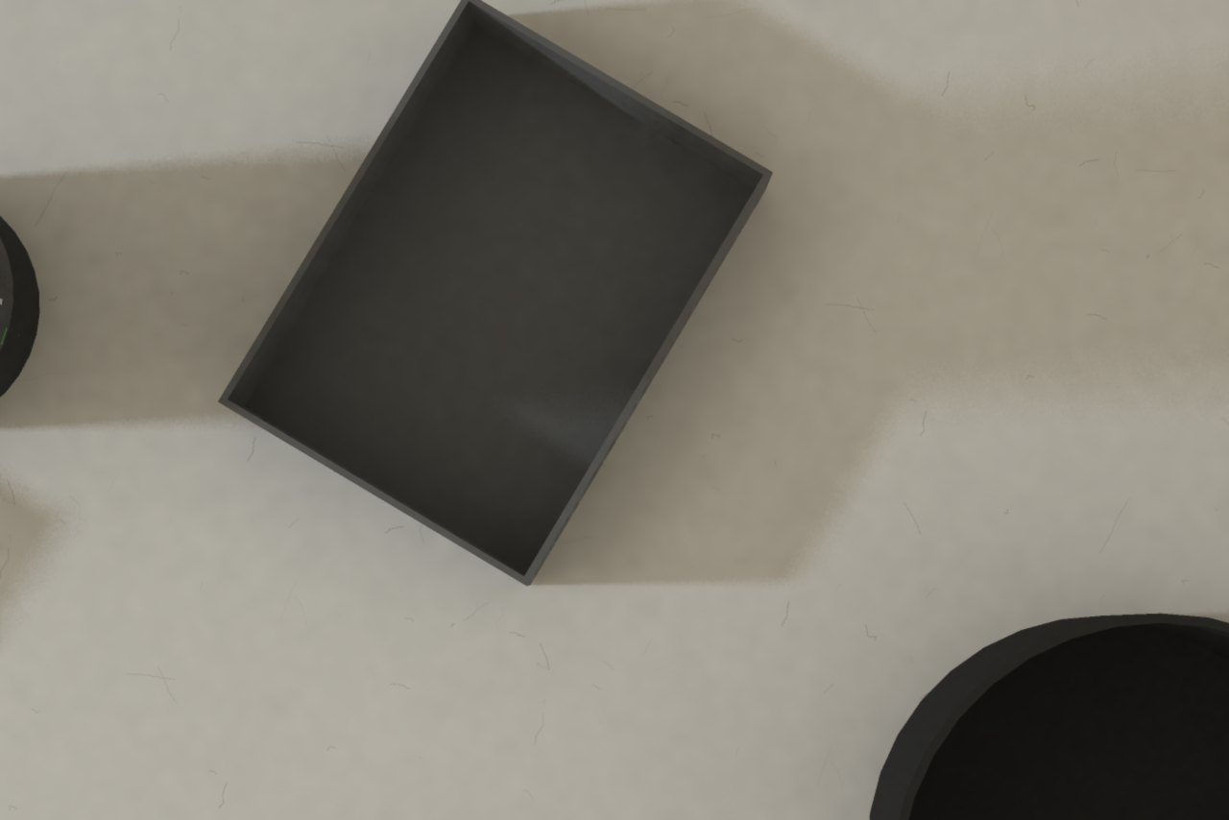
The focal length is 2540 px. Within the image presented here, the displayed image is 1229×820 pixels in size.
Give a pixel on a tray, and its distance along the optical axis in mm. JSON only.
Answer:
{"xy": [496, 289], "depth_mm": 887}

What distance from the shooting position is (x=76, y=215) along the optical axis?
89.2 cm

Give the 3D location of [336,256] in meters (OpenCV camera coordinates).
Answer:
(-0.097, -0.054, 0.888)

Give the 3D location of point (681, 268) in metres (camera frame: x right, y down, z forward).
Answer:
(0.023, -0.050, 0.888)

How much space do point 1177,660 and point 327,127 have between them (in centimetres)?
35.0

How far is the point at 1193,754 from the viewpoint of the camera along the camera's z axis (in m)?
0.88

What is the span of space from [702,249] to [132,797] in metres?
0.27

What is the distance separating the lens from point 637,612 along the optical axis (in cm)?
88.4

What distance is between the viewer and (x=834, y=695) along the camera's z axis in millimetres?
882

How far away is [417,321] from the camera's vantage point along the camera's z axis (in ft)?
2.91

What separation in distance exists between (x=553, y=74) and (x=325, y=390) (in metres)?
0.14

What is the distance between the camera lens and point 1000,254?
0.89 metres

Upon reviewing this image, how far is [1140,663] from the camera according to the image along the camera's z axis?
0.88m

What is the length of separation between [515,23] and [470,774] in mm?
258

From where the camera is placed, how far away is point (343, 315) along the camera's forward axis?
2.909ft
